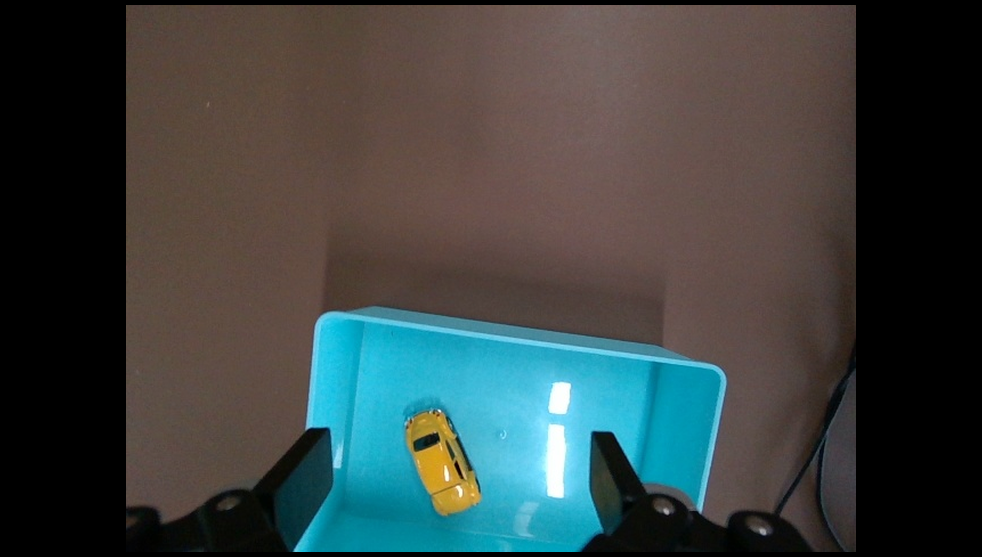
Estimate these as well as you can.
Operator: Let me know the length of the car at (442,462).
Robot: 10.3 cm
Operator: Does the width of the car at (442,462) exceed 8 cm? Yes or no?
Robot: No
